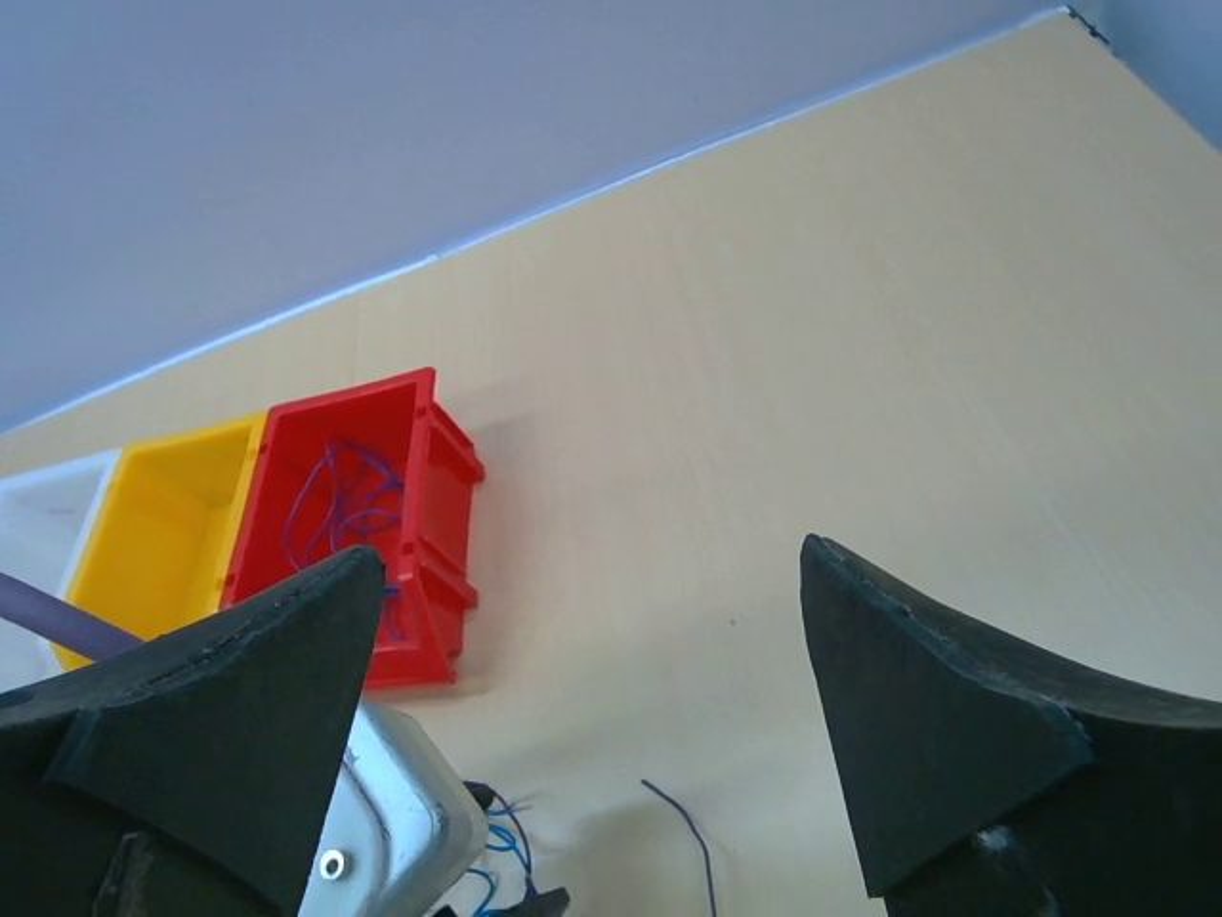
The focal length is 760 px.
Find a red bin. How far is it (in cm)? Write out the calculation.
Pixel: (384, 430)
Edges: (250, 490), (467, 545)
Apparent size = sqrt((467 - 250)^2 + (545 - 490)^2) = 224 px
True size: about 13.2 cm
Depth = focal length * true size / apparent size = 760 * 13.2 / 224 = 44.8 cm
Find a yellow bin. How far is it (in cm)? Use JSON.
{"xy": [155, 562], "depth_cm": 51.0}
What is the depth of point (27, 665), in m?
0.526
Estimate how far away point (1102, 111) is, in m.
0.493
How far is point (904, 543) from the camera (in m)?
0.389
